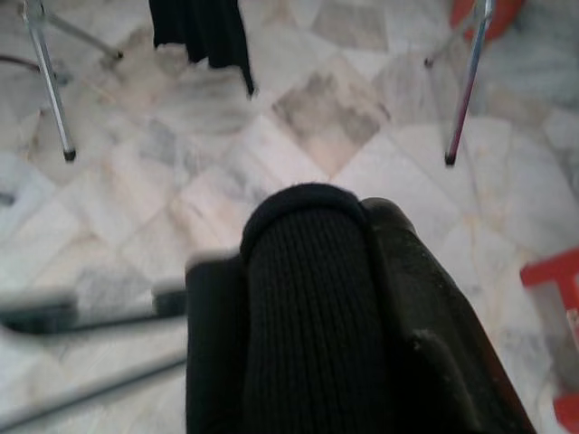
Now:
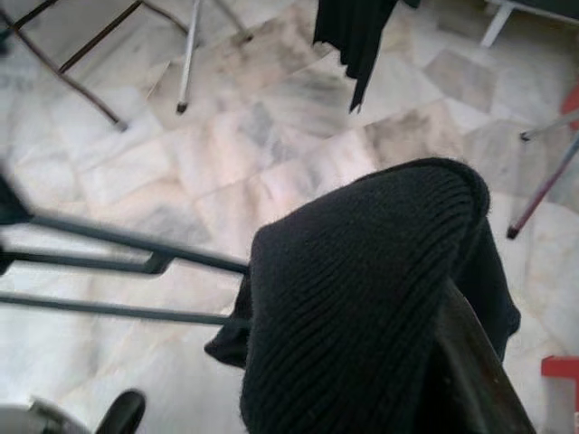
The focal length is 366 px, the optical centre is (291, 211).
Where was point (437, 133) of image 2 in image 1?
[345, 87]
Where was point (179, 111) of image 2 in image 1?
[69, 160]
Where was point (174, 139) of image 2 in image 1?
[73, 192]
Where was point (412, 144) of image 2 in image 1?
[325, 106]
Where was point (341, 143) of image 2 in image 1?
[253, 131]
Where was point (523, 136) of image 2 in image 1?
[426, 62]
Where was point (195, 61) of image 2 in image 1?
[68, 99]
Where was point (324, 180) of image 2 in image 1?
[249, 175]
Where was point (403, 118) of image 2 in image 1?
[306, 85]
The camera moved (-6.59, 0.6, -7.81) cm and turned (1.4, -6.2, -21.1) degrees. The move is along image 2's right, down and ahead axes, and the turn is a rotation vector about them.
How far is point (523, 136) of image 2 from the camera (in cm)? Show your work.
Same point in image 1: (426, 62)
Lens distortion: small
Without the rotation = (426, 62) rotated by (-1.4, 6.2, 21.1) degrees = (517, 133)
Parallax in x = 517 - 523 = -6 px, too small to triangulate
Depth ≈ 118.5 cm
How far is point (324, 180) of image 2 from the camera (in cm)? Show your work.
Same point in image 1: (249, 175)
Lens distortion: small
Without the rotation = (249, 175) rotated by (-1.4, 6.2, 21.1) degrees = (302, 179)
Parallax in x = 302 - 324 = -22 px
Pixels from centre = 302 - 291 = 11 px
Depth = (focal length · move right - pixels from centre · move ahead) / parallax = (366 · (-6.59) - 11 · (-7.81)) / (-22) = (-2411.94 - (-85.91)) / (-22) = -2326.03 / (-22) = 105.7 cm
